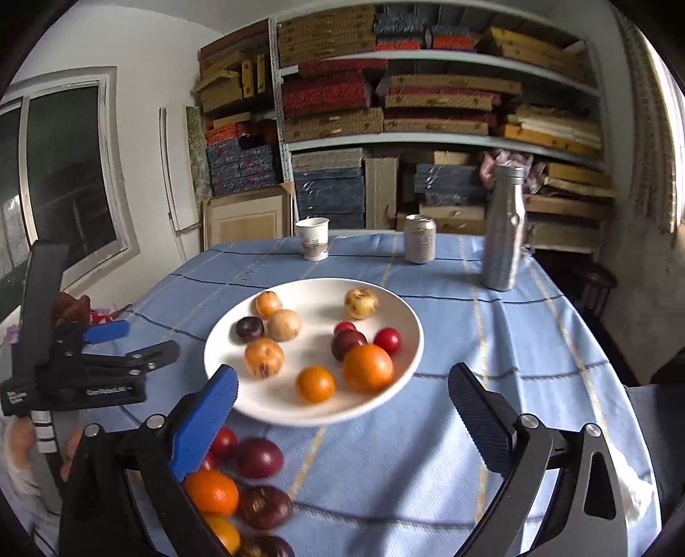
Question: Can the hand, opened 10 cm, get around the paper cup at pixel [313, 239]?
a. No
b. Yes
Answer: b

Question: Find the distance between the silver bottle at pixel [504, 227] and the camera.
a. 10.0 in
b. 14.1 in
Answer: b

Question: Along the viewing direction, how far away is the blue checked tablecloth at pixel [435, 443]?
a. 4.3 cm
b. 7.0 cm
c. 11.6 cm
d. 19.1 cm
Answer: d

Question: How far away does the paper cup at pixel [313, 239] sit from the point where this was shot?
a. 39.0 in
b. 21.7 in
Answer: b

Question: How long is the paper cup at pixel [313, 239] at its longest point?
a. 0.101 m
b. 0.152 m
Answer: a

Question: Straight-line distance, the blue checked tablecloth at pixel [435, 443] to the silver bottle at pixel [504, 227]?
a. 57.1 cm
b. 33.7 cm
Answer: b

